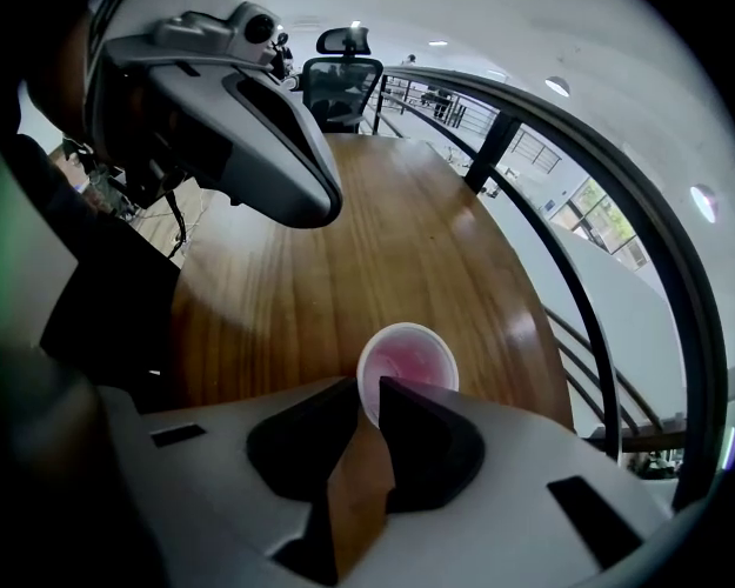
**If I'm looking through this camera, how far away is the point at (395, 225) in centimeters?**
30

**Less than 20 cm between the lens and the wooden table at (345, 228)? Yes or no?**
no

**What's the range from the camera to the point at (483, 155) in centimeters?**
39

**The point at (372, 253) — depth in centimeters?**
26

**Compute the depth of the point at (312, 242) in camera coordinates. Answer in centimeters.**
26

**From where this photo was taken, how far away is the point at (522, 358) in centimeters?**
22

**depth of the point at (332, 387)
Answer in centimeters.**
9

**what depth is the point at (201, 294) at
Answer in centimeters.**
19

